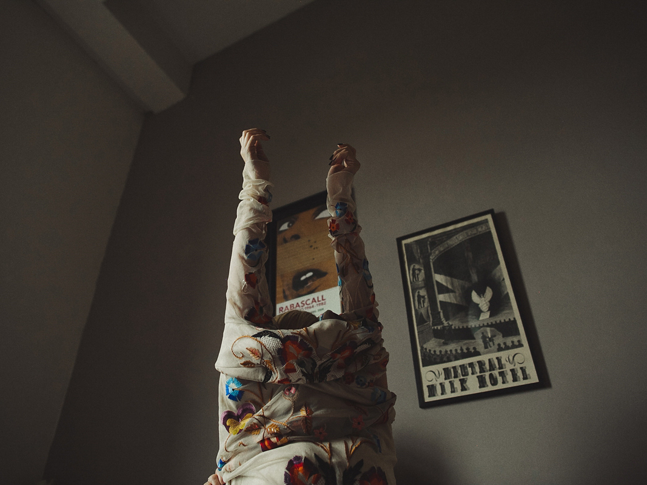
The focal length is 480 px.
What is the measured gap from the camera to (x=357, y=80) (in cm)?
221

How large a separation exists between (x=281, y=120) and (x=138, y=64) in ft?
3.28

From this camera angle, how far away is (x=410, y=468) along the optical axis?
130 cm

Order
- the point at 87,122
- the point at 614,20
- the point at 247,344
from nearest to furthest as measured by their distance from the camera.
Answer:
the point at 247,344 → the point at 614,20 → the point at 87,122

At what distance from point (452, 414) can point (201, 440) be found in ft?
2.87

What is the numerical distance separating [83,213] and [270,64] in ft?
4.15

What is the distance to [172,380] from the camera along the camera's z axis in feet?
6.06

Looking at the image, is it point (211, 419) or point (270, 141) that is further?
point (270, 141)

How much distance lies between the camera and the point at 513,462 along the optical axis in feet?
3.85

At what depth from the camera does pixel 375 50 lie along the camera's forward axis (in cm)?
224

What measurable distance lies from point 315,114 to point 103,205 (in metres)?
1.24

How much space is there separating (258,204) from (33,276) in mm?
1517

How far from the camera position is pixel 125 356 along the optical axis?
6.68 ft

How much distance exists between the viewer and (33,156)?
2.20 meters

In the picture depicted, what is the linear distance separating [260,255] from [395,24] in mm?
1673

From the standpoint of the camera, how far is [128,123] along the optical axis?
9.38ft

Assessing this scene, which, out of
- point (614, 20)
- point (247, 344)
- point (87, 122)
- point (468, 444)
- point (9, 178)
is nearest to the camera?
point (247, 344)

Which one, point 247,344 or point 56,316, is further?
point 56,316

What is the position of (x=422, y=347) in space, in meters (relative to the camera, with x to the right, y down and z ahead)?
(0.30, 0.32, 1.43)

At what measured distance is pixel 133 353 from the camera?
2.03 m

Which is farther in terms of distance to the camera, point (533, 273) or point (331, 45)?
point (331, 45)

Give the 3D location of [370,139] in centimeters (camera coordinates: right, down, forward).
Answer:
(19, -42, 197)

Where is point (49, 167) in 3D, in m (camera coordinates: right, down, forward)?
(-1.32, -0.36, 2.27)
